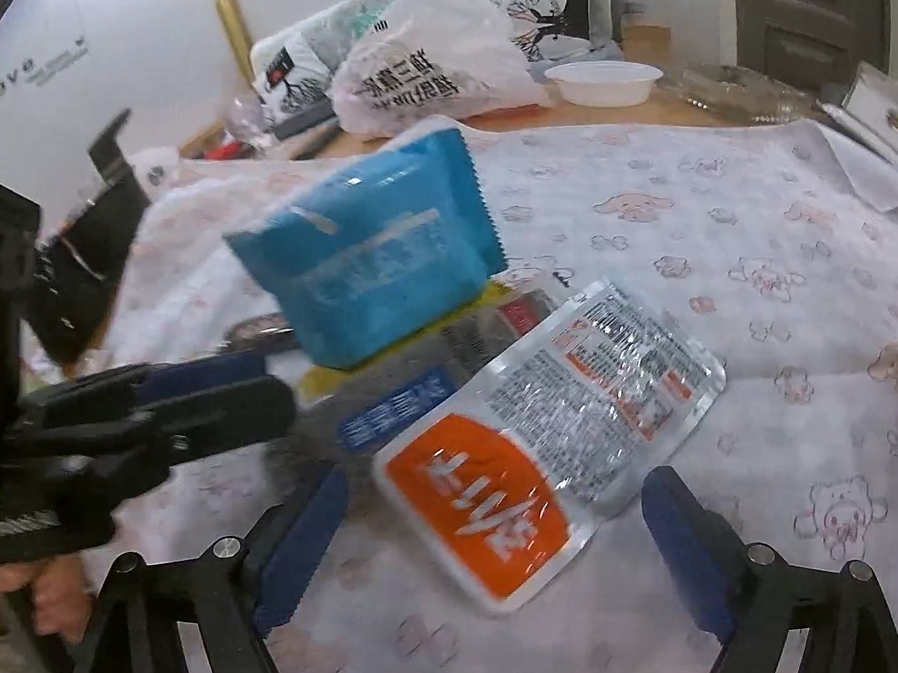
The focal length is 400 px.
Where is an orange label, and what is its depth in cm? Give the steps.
Location: (479, 508)
Opposite edges: (439, 537), (530, 459)
Apparent size = sqrt((530 - 439)^2 + (537 - 459)^2) = 120 px
True size ≈ 3.9 cm
Depth = focal length * true size / apparent size = 400 * 3.9 / 120 = 13.0 cm
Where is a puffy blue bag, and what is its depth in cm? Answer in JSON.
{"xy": [376, 261], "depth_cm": 13.6}
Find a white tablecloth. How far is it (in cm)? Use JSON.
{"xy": [753, 229], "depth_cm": 19.9}
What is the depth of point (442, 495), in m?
0.124
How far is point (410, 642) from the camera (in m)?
0.105
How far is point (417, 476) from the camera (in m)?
0.127
